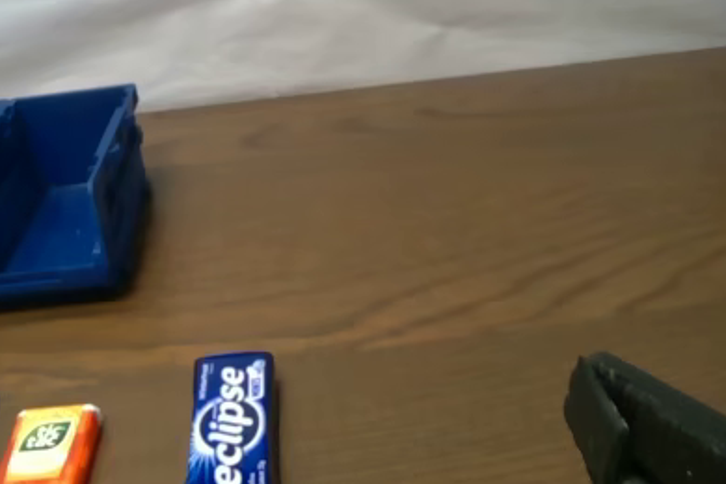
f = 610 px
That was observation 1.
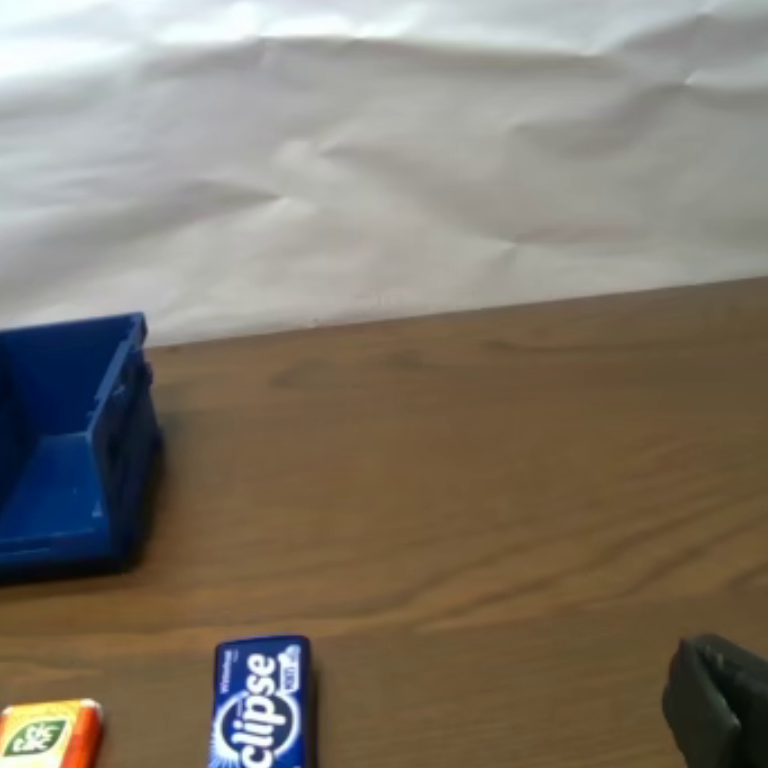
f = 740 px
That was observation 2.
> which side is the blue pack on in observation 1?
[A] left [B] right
[A] left
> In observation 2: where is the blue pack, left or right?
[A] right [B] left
[B] left
